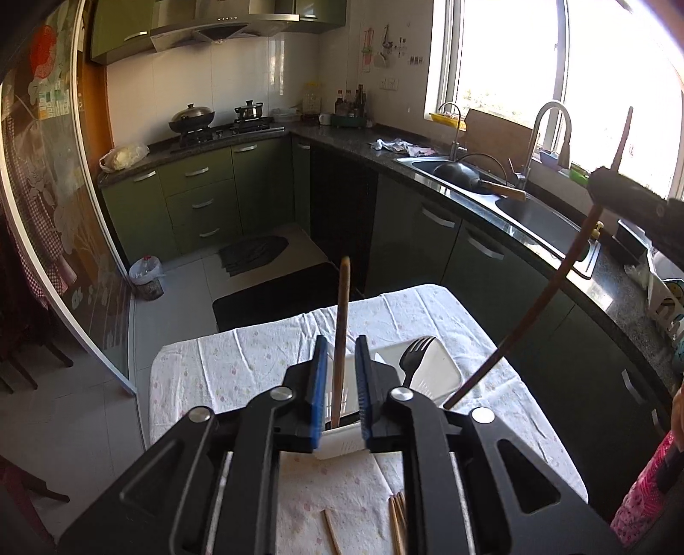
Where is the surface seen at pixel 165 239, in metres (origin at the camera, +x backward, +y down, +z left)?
(-1.460, -0.268, 1.158)

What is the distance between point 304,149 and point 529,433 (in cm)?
160.3

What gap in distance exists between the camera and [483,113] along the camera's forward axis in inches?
37.34

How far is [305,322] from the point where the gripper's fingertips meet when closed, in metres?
0.322

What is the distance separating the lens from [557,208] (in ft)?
2.516

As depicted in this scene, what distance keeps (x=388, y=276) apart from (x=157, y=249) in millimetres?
1494

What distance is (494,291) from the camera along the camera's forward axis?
663 mm

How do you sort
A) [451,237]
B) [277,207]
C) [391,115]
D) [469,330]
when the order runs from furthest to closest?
1. [277,207]
2. [391,115]
3. [451,237]
4. [469,330]

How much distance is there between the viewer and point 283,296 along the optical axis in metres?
1.476

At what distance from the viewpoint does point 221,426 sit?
66mm

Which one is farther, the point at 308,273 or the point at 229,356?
the point at 308,273

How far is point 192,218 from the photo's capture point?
149.7 cm

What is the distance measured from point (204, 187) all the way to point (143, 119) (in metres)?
0.858

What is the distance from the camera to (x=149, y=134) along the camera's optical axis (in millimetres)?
1343

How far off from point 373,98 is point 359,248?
3.646 ft

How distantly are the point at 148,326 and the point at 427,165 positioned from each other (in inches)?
66.18

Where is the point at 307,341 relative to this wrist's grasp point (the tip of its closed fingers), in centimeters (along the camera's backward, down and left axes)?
(-28.7, 6.6, 5.3)

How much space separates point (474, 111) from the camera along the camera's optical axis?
98.6 cm

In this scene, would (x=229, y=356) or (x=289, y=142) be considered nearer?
(x=229, y=356)

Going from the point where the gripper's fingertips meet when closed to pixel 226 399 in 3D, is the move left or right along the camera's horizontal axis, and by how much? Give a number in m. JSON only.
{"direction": "left", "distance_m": 0.164}

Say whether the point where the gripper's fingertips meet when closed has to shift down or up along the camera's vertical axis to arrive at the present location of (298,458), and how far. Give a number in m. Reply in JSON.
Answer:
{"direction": "down", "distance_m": 0.192}

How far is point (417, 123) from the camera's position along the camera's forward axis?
1.310 meters

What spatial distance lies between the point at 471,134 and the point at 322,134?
2.690 ft

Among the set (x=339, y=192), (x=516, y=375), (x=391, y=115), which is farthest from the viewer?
(x=391, y=115)

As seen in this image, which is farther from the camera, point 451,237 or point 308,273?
point 308,273

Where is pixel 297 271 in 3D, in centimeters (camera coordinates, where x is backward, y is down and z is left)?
(-164.7, -4.9, 26.8)

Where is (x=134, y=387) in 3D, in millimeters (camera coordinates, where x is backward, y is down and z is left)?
(-920, 530, 1012)
